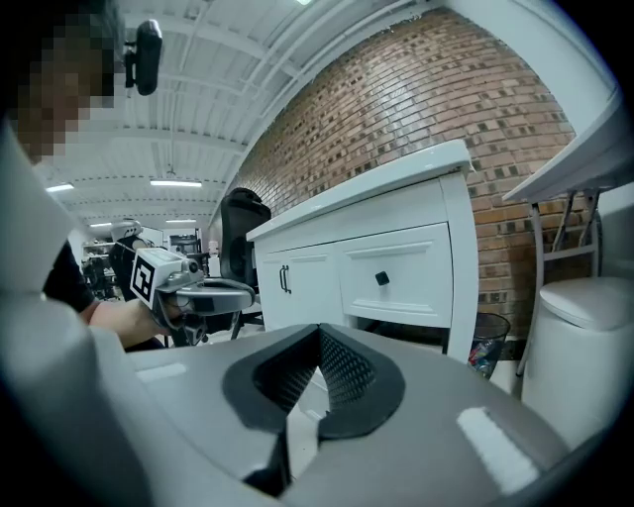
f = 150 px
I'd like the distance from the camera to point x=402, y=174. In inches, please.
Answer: It's 10.1 inches away.
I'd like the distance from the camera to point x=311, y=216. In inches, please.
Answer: It's 19.2 inches away.
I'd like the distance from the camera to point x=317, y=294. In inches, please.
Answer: It's 20.3 inches away.
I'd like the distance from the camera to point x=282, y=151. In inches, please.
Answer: It's 55.1 inches away.
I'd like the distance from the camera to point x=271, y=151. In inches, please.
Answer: It's 61.7 inches away.
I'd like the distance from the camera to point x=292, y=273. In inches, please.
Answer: It's 24.2 inches away.
